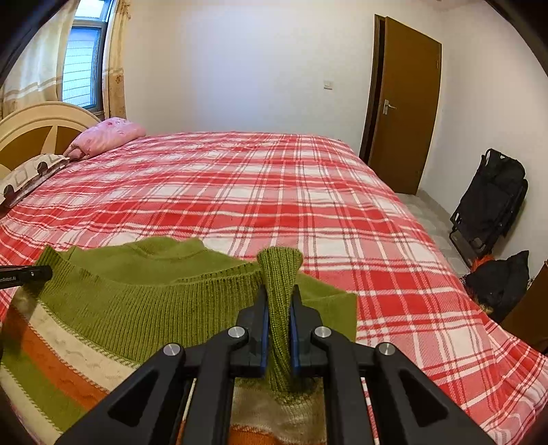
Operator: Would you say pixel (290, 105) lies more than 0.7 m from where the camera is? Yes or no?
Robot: Yes
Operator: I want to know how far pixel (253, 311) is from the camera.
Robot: The camera is 9 cm from pixel (253, 311).
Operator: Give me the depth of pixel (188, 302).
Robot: Close to 12 cm.
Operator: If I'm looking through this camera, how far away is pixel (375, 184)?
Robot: It's about 51 cm away.
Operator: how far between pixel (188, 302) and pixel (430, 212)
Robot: Roughly 240 cm.
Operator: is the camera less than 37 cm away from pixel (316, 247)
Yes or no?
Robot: Yes
